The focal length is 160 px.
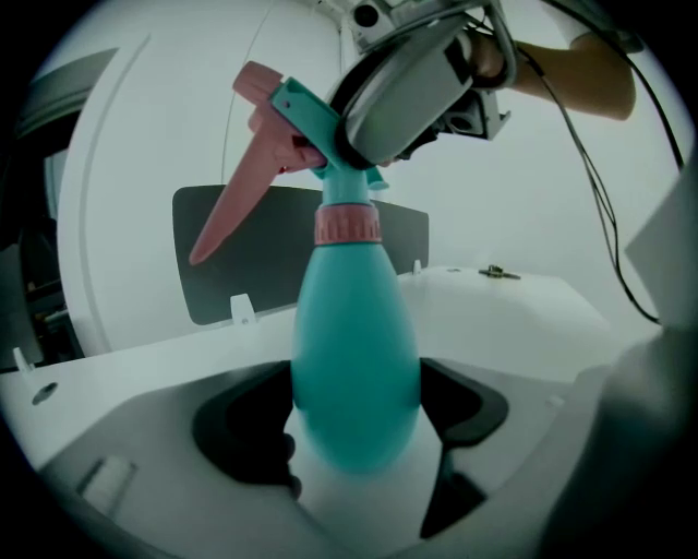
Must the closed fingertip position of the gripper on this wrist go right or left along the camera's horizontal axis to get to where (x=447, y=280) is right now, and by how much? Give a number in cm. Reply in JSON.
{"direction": "right", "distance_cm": 31.3}

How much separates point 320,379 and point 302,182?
65.3 centimetres

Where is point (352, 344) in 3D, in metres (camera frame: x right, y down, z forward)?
(0.001, 0.029, 0.070)

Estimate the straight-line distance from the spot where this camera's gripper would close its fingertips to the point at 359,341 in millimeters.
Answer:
48

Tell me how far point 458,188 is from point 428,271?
1.495 feet

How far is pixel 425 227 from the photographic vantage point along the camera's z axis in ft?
2.059

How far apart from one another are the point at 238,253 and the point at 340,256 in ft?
0.848

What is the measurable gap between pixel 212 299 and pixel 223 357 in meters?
0.110

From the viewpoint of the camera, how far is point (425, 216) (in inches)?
24.29

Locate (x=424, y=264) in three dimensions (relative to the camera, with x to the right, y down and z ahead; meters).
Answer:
(0.311, -0.062, 0.664)

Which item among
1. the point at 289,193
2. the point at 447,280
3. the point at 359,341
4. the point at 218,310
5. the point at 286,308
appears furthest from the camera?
the point at 447,280

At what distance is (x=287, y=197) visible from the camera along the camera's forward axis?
286 millimetres

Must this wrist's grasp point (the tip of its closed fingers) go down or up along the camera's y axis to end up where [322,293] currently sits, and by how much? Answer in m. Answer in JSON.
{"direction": "up", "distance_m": 0.047}

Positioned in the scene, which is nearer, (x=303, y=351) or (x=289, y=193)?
(x=303, y=351)

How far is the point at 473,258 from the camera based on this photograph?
2.218 feet

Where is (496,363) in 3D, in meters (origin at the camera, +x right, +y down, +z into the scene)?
(0.166, 0.096, 0.140)

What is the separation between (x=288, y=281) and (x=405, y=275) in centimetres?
41.9

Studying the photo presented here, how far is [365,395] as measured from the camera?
6.7 centimetres

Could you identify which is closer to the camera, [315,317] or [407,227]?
[315,317]

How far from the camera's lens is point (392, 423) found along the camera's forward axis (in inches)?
2.67

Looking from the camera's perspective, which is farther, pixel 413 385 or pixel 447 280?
pixel 447 280

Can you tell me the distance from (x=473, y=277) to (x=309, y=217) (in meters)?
0.578

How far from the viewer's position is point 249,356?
0.592 feet

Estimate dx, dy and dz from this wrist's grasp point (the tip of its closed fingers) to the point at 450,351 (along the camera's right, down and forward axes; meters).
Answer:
(0.115, 0.035, 0.066)

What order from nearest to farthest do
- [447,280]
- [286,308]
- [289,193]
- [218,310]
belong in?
[218,310] < [289,193] < [286,308] < [447,280]

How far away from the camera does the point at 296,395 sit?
0.265ft

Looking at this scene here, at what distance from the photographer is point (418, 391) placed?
8.0 cm
